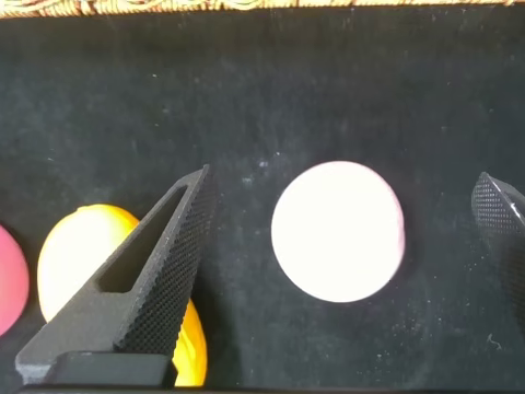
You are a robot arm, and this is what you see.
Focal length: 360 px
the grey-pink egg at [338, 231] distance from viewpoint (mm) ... 159
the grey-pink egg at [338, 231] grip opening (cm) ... 6.2
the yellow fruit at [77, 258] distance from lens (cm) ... 15.6
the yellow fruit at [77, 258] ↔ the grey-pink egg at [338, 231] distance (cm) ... 11.7
